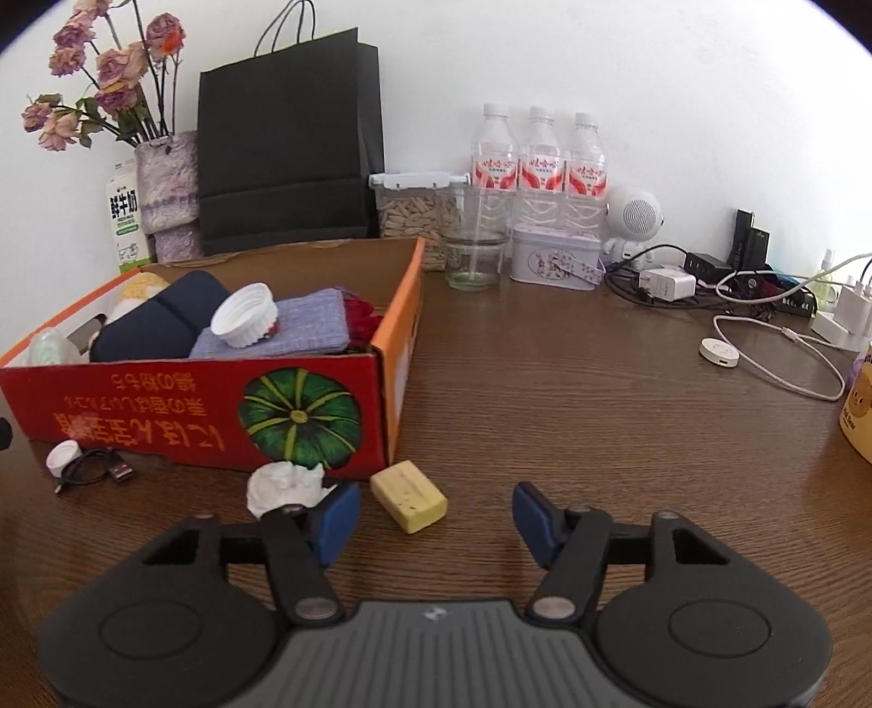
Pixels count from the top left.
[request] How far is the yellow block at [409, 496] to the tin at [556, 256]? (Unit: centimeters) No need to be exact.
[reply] Close to 37 centimeters.
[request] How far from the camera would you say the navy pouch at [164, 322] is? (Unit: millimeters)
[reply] Roughly 224 millimeters from the viewpoint.
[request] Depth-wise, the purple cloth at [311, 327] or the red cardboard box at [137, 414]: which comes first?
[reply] Should be the red cardboard box.
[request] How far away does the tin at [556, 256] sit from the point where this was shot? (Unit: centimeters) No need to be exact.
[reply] Estimated at 44 centimeters.
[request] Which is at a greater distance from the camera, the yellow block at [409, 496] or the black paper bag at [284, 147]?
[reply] It's the black paper bag.
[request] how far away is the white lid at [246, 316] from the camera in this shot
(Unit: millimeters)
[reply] Maybe 215 millimeters.
